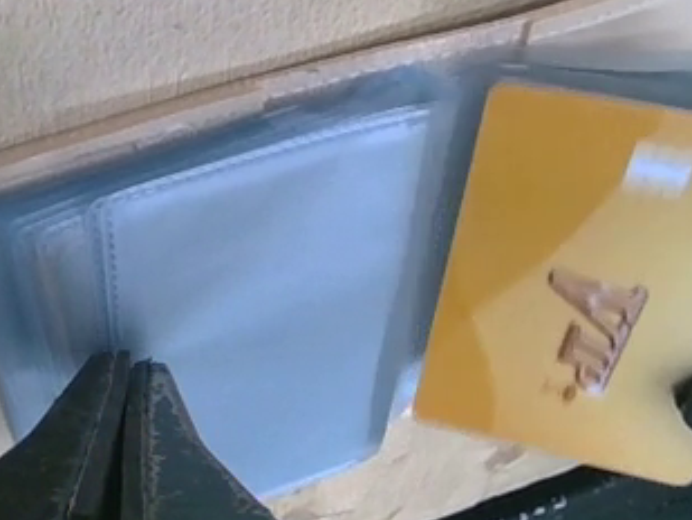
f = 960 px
100 mm — is point (x=23, y=178) closer than that to the camera?
nope
point (x=419, y=16) further than 90 mm from cam
yep
From the camera, how far is the gold credit card at (x=650, y=265)? Give it in millimeters.
163
At what distance from the camera does point (x=357, y=350) appear? Give it in millimeters.
178
Which is nearest the camera out of point (x=81, y=41) and point (x=634, y=117)?
point (x=81, y=41)
Determine the distance from the gold credit card at (x=650, y=265) to point (x=122, y=218). Give it in millimeters.
85
distance from camera to point (x=61, y=364)? Give it in millimeters.
145
